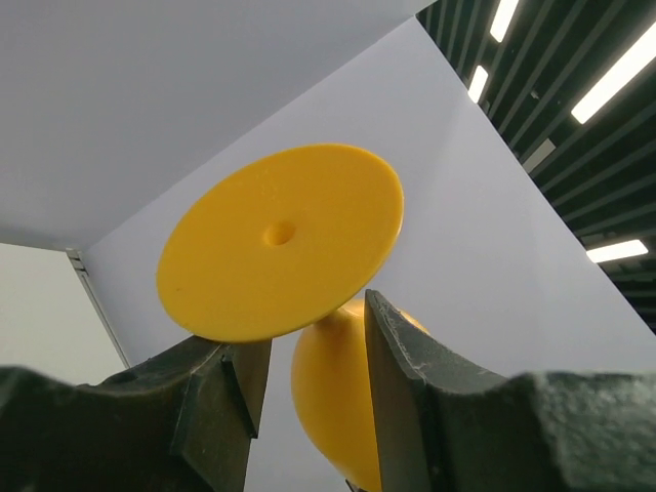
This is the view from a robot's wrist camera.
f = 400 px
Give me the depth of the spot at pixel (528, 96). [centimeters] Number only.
284.7
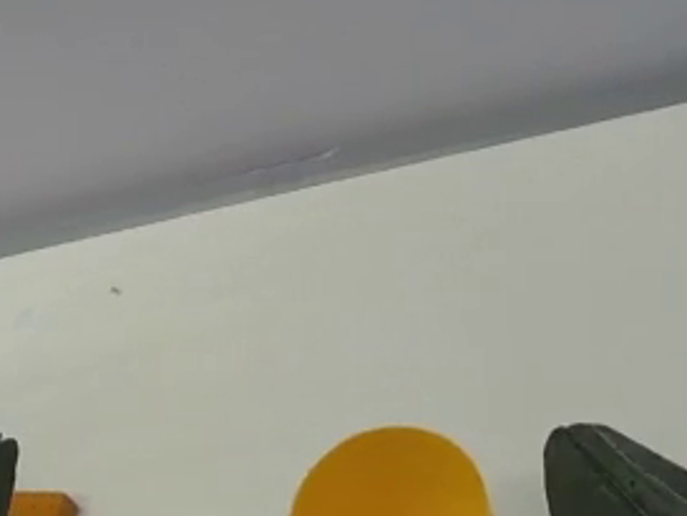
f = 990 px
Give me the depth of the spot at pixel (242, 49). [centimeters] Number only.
74.7
